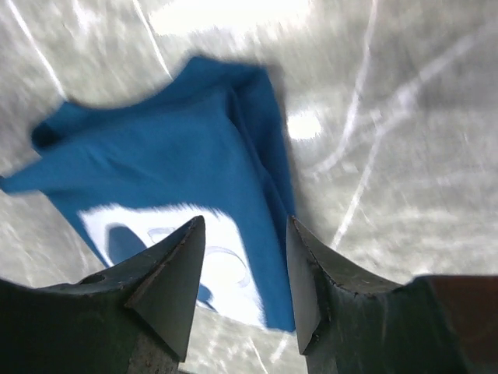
Is the straight-line separation between the blue cloth at [130, 171] and the gripper's fingertips more than 9 cm? (yes/no) -> yes
Which lateral side of the white strip at [59, 85], as seen in the photo, are the fingertips on? -> right
For the blue cloth at [130, 171] to reach the white strip at [59, 85], which vertical direction in the image does it need to move? -> up
